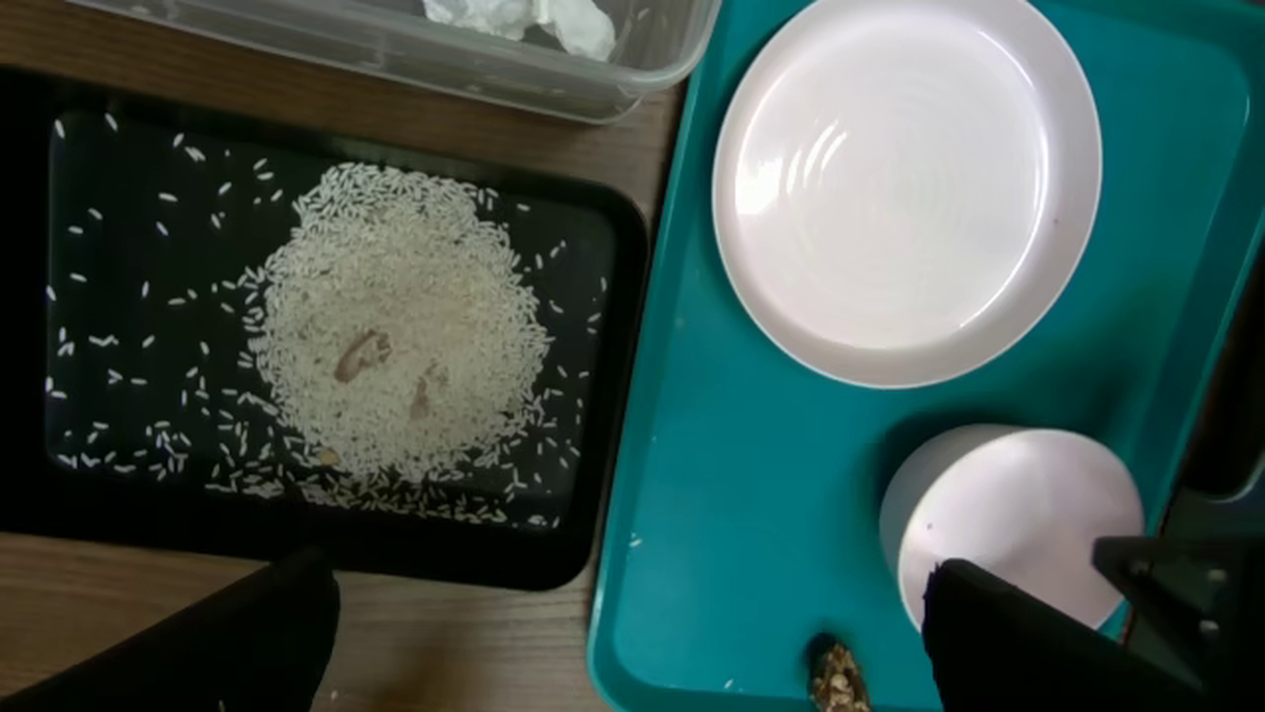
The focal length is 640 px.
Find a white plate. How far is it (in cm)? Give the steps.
Pixel: (906, 180)
Edges: (714, 193), (1097, 193)
Apparent size = 1097 - 714 = 383 px
Real size: about 18.8 cm
Depth = focal length * real size / apparent size = 640 * 18.8 / 383 = 31.4 cm
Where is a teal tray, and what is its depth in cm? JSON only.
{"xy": [765, 447], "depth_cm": 33.4}
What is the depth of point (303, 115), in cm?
28.1
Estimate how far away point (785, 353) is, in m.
0.305
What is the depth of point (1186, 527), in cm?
36.2
